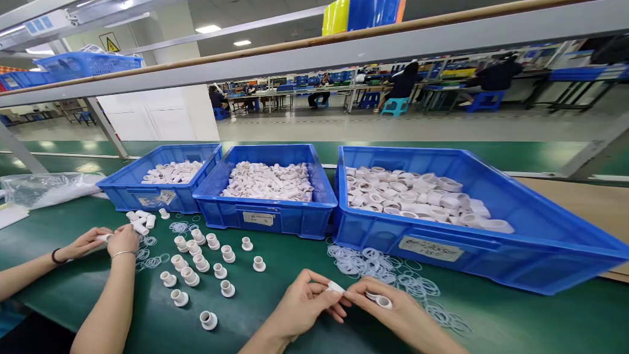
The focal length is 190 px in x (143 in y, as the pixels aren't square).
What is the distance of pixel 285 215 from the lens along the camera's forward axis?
1.673 feet

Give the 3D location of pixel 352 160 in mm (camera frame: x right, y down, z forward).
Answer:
(144, -95, 901)

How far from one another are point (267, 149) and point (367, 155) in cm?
39.3

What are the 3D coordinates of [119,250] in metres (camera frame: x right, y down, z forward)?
(-0.454, 0.254, 0.346)

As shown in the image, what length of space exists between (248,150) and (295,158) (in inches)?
8.48

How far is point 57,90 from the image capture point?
10.85 inches

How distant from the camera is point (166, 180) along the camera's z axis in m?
0.706

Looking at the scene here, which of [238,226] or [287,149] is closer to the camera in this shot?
[238,226]

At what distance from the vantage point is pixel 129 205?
50.8 cm

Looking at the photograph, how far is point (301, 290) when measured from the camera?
38.4cm

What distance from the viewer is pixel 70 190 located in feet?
1.622

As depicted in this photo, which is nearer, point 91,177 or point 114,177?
point 114,177

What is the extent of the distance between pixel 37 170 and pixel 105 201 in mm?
420

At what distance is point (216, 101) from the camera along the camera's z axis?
4666mm

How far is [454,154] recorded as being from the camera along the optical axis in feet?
2.866

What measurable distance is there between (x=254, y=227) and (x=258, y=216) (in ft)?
0.226

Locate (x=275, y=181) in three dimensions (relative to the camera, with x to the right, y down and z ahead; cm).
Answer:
(-14.0, 2.8, 74.8)

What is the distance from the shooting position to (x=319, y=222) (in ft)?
1.781

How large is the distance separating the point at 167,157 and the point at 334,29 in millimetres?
939

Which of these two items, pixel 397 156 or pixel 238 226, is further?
pixel 397 156

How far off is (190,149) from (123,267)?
711mm
